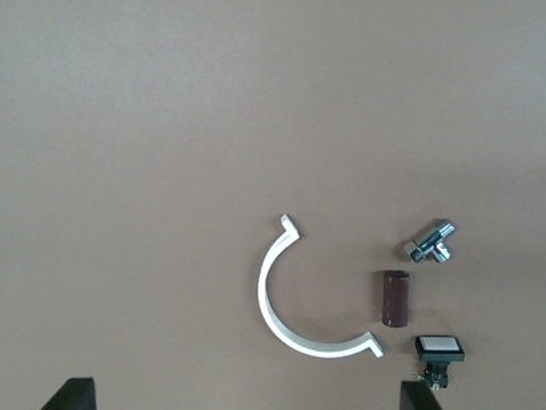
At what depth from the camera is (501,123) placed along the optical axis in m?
0.566

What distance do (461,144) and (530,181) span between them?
0.090 meters

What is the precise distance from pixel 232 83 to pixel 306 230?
7.35 inches

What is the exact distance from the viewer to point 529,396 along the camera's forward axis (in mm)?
621

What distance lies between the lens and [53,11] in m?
0.571

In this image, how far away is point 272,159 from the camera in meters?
0.587

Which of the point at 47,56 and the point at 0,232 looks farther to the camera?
the point at 0,232

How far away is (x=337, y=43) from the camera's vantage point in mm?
560

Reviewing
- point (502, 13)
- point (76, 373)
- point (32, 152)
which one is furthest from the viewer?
point (76, 373)

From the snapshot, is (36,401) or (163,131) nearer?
(163,131)

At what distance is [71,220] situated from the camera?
61.3cm

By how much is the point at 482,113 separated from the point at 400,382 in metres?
0.333

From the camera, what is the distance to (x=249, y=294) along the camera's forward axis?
617mm

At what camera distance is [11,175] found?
1.991ft

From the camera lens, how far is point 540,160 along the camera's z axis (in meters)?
0.570

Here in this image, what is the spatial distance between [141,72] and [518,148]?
428 mm

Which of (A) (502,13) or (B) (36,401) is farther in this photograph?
(B) (36,401)

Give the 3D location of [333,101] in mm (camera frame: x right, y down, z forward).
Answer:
(67, -114, 572)

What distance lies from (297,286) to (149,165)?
22.3 cm

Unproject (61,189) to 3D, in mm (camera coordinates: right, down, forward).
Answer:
(-247, -18, 606)

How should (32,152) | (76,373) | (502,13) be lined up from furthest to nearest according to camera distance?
(76,373), (32,152), (502,13)

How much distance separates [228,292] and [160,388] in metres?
0.156

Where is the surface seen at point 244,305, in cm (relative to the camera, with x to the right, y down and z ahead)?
(-3.4, 12.1, 61.9)
